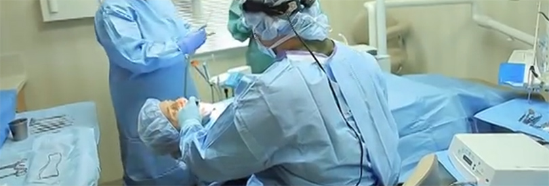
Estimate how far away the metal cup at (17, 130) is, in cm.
191.9
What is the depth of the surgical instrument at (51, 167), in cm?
167.2
